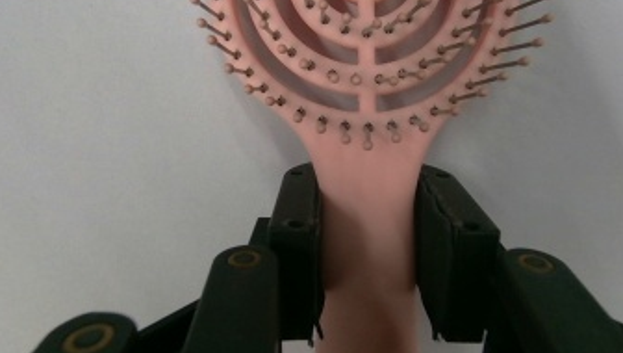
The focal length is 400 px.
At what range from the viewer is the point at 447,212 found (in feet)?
0.233

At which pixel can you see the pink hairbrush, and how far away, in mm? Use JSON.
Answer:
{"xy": [364, 62], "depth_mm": 69}

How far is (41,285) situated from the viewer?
0.116 meters

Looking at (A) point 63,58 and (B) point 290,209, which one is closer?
(B) point 290,209

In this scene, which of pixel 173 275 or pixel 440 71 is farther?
pixel 173 275

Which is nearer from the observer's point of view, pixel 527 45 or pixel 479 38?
pixel 479 38

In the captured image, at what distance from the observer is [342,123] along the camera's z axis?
0.073m

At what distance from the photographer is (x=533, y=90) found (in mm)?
100

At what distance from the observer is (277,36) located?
7.1cm

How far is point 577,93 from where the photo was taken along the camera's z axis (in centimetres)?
9.9

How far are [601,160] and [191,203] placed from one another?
10.9 centimetres

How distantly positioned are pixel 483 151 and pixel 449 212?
0.041 m

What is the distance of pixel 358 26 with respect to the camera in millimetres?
69

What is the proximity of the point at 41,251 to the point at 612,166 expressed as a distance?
6.16 inches

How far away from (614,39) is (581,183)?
37mm

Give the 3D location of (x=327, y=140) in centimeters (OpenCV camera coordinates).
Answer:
(0.3, -0.7, 7.4)

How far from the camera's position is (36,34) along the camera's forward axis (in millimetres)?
102

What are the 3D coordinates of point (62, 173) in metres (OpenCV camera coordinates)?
(-0.067, -0.001, 0.109)
